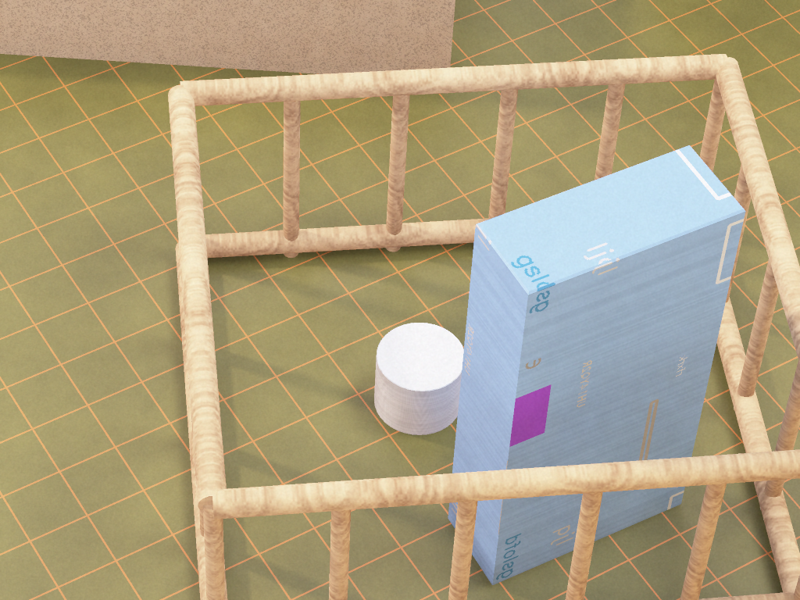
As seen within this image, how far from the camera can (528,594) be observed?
0.98m

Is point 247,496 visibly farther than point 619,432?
No

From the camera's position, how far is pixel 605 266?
0.86 m

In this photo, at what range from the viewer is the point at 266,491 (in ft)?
2.87

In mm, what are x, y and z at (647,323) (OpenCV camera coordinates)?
(95, 9, 898)

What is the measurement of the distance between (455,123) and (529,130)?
37mm

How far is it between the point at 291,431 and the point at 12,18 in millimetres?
279

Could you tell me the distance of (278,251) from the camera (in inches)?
43.09

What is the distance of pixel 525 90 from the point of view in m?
1.18

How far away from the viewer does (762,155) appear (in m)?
1.00

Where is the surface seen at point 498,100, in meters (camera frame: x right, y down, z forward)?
(0.049, -0.100, 1.178)

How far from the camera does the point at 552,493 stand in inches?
34.86

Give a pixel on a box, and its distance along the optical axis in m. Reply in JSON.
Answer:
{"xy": [591, 345], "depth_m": 0.889}

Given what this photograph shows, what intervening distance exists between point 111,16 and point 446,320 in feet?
0.78

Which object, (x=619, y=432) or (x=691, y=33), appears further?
(x=691, y=33)

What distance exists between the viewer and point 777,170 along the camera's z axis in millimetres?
1153

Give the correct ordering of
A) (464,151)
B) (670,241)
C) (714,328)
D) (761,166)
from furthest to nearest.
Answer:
(464,151) > (761,166) > (714,328) > (670,241)

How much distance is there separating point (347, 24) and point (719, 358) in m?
0.25
